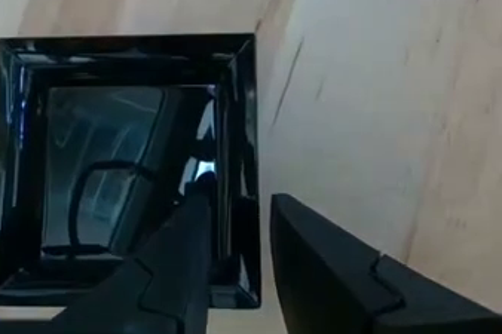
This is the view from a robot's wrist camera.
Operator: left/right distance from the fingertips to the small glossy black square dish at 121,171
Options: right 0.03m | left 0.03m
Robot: left 0.03m
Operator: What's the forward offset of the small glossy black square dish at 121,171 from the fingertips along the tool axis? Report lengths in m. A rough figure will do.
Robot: 0.01m
